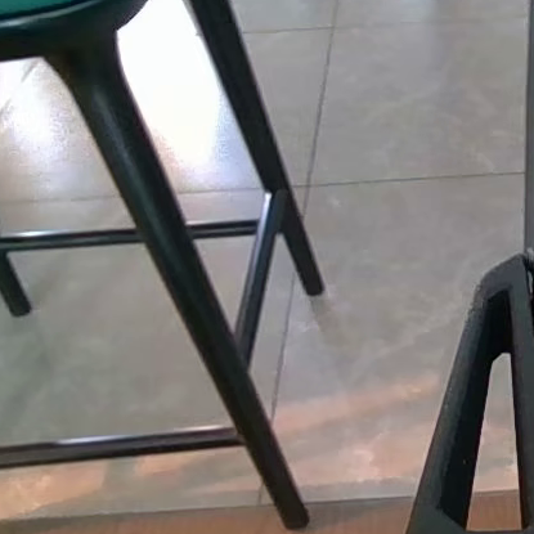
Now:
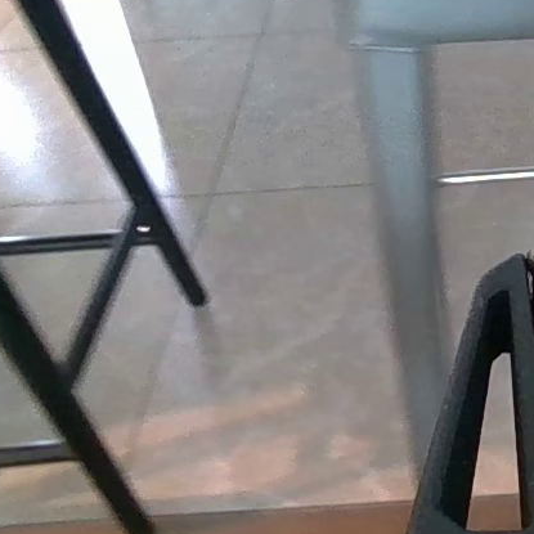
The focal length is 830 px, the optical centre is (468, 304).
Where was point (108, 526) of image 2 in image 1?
[260, 513]
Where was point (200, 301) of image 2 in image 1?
[316, 290]
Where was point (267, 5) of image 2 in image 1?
out of view
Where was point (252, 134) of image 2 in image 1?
[342, 126]
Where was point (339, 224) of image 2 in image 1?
[444, 215]
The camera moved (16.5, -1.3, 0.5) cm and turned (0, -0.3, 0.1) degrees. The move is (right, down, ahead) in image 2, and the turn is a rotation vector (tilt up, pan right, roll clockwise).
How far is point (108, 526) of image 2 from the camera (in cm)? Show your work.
Same point in image 1: (260, 513)
Lens distortion: small
Corrected for the turn = (260, 513) rotated by (0, 0.3, -0.1) degrees = (265, 513)
Disparity in x = 265 - 108 = 157 px
Pixels from centre = 265 - 468 = -203 px
Depth = (focal length · move right - pixels from centre · move ahead) / disparity = (830 · 16.5 - (-203) · 0.5) / 157 = (13695 - (-101.5)) / 157 = 13796.5 / 157 = 87.9 cm
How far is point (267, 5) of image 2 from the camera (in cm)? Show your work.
Same point in image 1: out of view, so can't triangulate
Depth ≈ 187.6 cm
